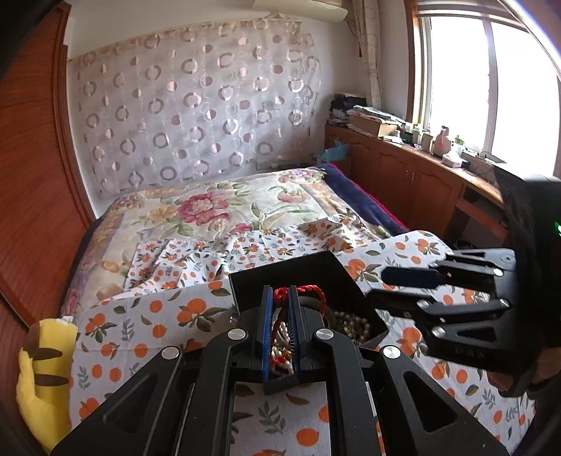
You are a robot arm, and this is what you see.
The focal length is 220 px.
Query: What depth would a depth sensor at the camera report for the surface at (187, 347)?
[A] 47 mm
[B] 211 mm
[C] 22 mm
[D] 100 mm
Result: B
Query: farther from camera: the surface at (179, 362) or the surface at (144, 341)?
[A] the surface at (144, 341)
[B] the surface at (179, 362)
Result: A
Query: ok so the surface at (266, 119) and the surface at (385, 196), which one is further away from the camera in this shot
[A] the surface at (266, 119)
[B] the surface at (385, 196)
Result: A
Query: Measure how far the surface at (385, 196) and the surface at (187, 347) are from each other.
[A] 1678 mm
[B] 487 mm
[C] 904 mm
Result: A
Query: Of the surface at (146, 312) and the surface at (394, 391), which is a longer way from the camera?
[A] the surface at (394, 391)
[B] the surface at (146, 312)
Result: B
